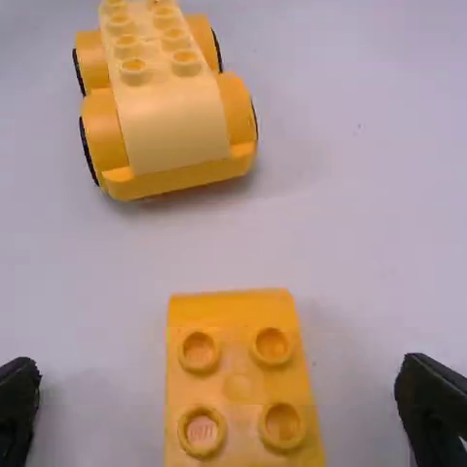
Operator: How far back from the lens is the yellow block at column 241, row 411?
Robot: 78 mm
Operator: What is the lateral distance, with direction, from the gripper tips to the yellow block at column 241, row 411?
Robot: right by 4 mm
